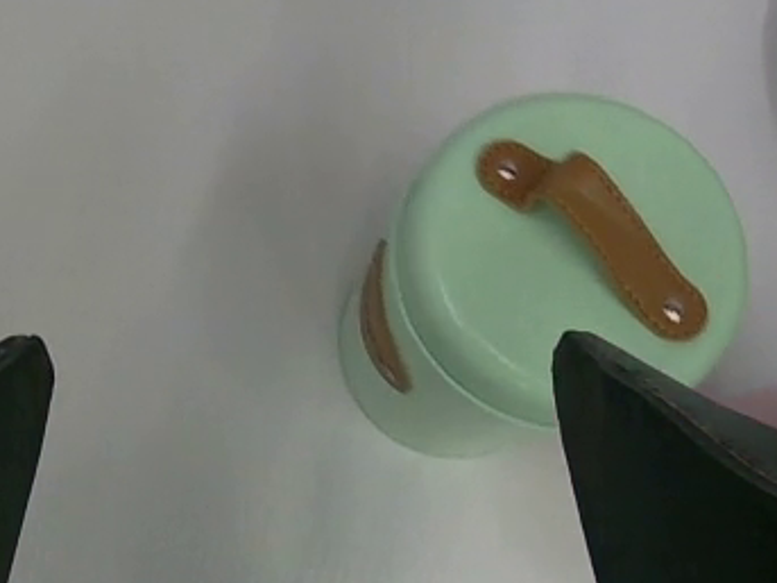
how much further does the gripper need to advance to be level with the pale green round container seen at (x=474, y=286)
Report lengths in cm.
Something like 7.7 centimetres.
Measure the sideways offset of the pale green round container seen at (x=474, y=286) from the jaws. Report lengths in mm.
From here, 52 millimetres right.
